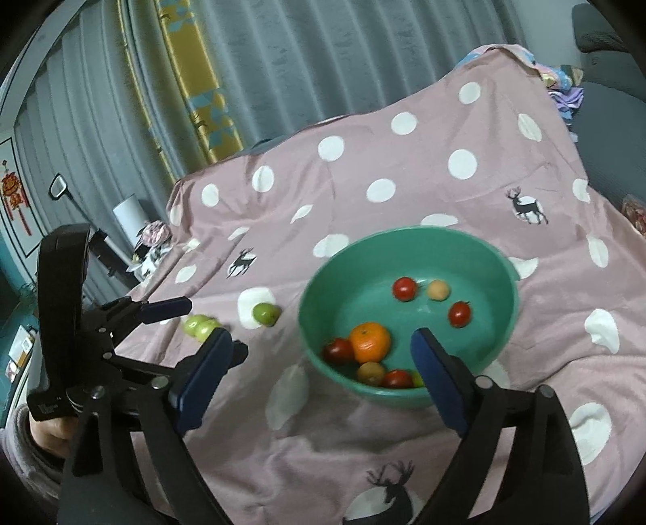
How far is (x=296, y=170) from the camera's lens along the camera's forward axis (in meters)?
0.61

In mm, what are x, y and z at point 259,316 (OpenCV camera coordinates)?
(-90, 72, 328)

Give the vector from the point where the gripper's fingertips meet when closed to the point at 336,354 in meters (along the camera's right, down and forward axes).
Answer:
(0.011, 0.049, 0.092)

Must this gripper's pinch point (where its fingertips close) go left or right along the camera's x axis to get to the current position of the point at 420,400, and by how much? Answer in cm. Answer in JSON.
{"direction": "right", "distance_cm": 6.3}

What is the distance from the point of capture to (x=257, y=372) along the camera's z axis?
0.894ft

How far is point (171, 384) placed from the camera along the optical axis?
0.220 ft

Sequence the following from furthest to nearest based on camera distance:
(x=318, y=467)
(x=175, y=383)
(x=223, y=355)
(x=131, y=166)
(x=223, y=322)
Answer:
(x=131, y=166), (x=223, y=322), (x=318, y=467), (x=223, y=355), (x=175, y=383)

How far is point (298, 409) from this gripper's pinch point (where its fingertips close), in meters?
0.11

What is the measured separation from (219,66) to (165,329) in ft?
3.53

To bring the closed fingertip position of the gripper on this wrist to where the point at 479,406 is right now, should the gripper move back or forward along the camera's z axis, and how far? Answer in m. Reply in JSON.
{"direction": "back", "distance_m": 0.074}

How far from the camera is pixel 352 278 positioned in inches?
11.79

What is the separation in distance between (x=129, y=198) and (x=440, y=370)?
146.1 centimetres

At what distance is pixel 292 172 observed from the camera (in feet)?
2.02

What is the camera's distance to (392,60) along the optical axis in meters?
0.74

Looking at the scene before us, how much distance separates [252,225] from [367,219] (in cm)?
34.2

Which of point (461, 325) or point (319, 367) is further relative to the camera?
point (461, 325)

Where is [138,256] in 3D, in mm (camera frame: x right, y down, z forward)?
(-725, -28, 765)

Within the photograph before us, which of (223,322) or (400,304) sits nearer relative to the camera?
(400,304)

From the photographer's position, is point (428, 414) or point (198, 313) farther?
point (198, 313)

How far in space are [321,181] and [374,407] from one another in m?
0.53

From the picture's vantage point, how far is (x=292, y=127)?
925 mm

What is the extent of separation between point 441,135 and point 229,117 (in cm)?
92.5

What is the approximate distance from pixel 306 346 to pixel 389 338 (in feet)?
0.30

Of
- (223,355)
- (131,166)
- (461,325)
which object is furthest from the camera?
(131,166)

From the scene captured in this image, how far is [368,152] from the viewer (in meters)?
0.56

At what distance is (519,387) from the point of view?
152mm

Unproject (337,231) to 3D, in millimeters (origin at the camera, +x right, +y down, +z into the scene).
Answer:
(25, -64, 485)
